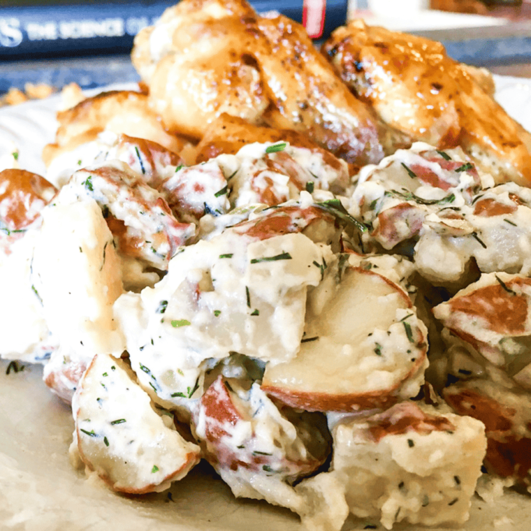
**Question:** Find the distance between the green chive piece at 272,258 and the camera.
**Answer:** The depth is 0.189 m.

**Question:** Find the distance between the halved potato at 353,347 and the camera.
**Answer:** The depth is 0.191 m.

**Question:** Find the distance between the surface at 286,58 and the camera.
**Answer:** The depth is 0.286 m.

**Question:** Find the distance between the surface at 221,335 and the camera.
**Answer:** The depth is 0.190 m.

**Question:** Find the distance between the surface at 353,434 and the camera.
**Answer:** The depth is 0.185 m.

